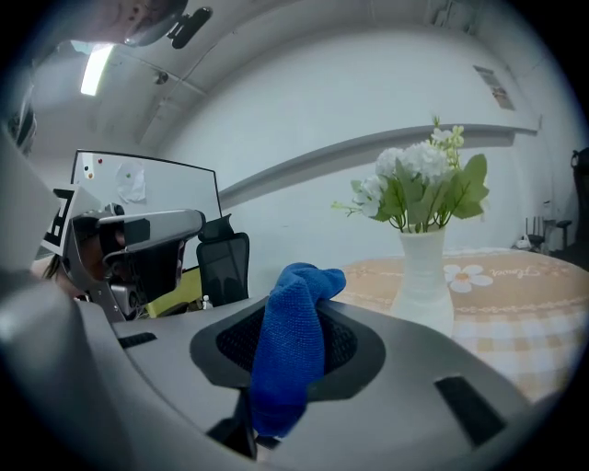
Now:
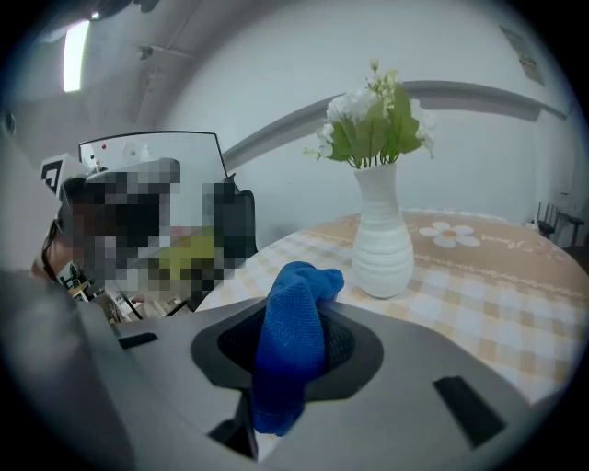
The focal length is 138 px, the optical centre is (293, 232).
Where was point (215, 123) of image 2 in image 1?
[216, 160]
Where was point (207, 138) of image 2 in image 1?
[205, 174]
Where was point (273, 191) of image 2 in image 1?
[268, 234]
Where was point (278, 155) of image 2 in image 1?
[275, 198]
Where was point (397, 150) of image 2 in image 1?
[450, 213]
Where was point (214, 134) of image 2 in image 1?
[213, 172]
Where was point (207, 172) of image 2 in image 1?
[201, 208]
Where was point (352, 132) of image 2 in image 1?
[415, 194]
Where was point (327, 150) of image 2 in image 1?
[369, 208]
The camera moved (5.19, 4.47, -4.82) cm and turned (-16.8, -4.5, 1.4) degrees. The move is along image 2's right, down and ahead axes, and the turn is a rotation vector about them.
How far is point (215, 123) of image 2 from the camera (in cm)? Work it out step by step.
In image 1: (216, 160)
Lens distortion: too large to triangulate
Depth by eye ≈ 113.4 cm
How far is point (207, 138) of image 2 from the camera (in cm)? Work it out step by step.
In image 1: (205, 174)
Lens distortion: too large to triangulate
Depth by eye ≈ 108.7 cm
